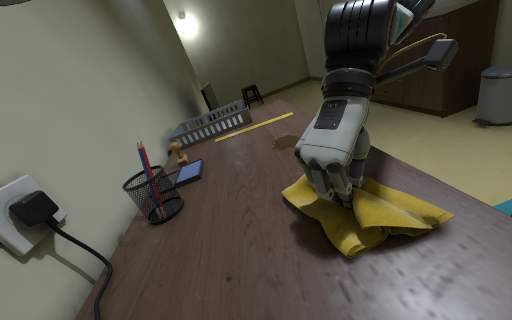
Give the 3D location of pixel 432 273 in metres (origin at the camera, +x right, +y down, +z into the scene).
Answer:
(0.167, 0.107, 0.194)

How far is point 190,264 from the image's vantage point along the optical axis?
0.305 metres

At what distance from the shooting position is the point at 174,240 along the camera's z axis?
36.5cm

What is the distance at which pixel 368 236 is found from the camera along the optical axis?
0.792 ft

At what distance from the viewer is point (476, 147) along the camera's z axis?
4.447 ft

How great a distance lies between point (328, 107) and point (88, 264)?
0.460m

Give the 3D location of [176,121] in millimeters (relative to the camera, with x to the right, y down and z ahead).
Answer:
(-436, -211, 1131)

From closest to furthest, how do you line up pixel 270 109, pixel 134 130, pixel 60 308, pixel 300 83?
pixel 60 308 < pixel 134 130 < pixel 270 109 < pixel 300 83

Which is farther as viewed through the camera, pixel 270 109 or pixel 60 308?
pixel 270 109

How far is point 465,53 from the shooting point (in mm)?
1575

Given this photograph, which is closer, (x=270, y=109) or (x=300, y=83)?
(x=270, y=109)

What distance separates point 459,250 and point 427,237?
2.6 cm

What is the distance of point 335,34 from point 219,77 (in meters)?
5.074

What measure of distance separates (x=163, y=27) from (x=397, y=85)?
2.287m

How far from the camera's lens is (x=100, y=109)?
21.26 inches

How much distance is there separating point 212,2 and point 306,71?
2564 mm

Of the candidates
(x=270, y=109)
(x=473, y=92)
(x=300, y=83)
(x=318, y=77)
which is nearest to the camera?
(x=270, y=109)

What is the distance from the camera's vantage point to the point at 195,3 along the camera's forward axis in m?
4.266

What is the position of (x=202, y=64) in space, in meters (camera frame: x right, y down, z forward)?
(-1.228, -2.192, 4.731)

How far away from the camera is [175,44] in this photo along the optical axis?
2040 millimetres

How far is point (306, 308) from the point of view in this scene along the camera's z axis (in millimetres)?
205

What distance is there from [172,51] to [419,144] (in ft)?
7.000

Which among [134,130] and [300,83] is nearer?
[134,130]
